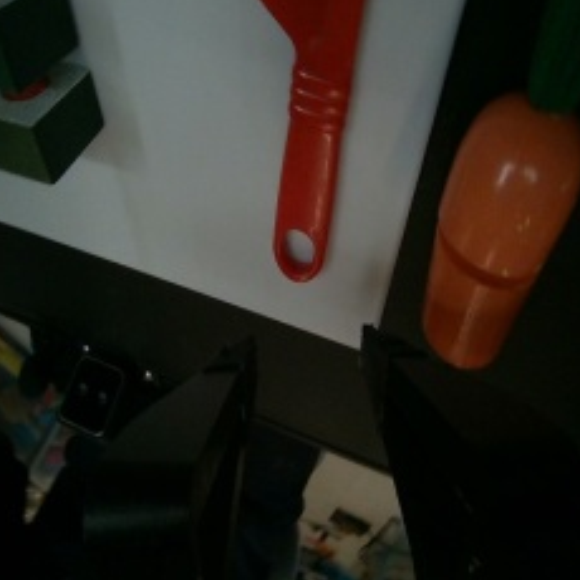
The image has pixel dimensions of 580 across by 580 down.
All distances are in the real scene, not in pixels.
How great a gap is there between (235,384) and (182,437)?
0.091ft

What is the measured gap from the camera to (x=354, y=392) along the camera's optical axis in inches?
9.63

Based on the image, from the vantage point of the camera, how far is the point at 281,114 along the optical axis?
6.73 inches

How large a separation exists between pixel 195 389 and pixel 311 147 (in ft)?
0.29

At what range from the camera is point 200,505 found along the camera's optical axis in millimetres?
77

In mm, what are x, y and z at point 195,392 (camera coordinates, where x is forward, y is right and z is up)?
(100, -24, -20)

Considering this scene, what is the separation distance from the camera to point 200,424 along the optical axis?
8.6 centimetres

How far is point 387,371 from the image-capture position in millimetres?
116

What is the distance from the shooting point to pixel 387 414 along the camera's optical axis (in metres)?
0.12

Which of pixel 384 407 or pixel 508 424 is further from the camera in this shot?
pixel 384 407

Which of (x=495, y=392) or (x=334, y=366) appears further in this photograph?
(x=334, y=366)

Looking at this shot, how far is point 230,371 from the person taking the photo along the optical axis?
111 millimetres

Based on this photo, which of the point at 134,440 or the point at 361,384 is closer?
the point at 134,440

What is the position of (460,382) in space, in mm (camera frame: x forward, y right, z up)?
(96, 42, -17)

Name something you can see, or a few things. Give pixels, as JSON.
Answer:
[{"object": "red toy knife", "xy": [308, 107]}, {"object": "toy carrot", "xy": [482, 220]}]

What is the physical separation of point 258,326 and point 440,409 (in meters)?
0.17

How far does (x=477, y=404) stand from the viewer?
0.09m

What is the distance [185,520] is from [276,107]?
13.6cm
